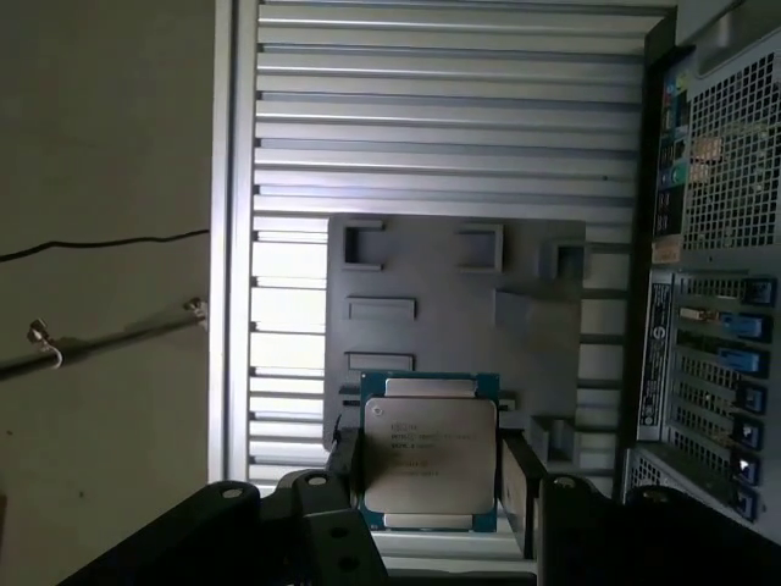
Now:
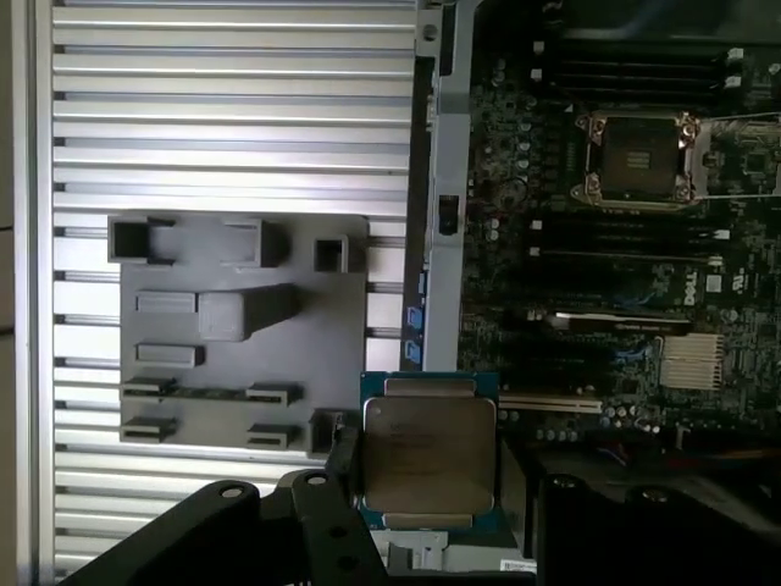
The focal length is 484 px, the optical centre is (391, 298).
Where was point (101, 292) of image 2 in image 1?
[302, 299]
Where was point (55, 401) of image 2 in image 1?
[249, 412]
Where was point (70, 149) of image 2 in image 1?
[272, 150]
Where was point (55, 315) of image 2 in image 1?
[251, 323]
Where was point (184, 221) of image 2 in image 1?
[397, 225]
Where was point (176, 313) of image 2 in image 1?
[393, 320]
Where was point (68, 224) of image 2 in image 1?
[268, 227]
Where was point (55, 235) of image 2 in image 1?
[253, 239]
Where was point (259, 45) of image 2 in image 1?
[476, 47]
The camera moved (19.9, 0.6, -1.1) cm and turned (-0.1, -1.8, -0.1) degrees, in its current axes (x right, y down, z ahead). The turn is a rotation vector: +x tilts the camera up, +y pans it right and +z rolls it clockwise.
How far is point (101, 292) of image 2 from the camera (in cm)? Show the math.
Same point in image 1: (302, 299)
Lens distortion: small
With the camera's turn undone = (302, 299) rotated by (0.1, 1.8, 0.1) degrees = (318, 298)
Parallax in x = 318 - 101 = 217 px
Pixels from centre = 318 - 391 = -73 px
Depth = (focal length * move right - pixels from centre * move ahead) / parallax = (484 * 19.9 - (-73) * (-1.1)) / 217 = (9631.6 - 80.3) / 217 = 9551.3 / 217 = 44.0 cm
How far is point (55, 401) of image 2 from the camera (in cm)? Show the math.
Same point in image 1: (249, 412)
Lens distortion: small
With the camera's turn undone = (249, 412) rotated by (0.1, 1.8, 0.1) degrees = (265, 410)
Parallax in x = 265 - 55 = 210 px
Pixels from centre = 265 - 391 = -126 px
Depth = (focal length * move right - pixels from centre * move ahead) / parallax = (484 * 19.9 - (-126) * (-1.1)) / 210 = (9631.6 - 138.6) / 210 = 9493 / 210 = 45.2 cm
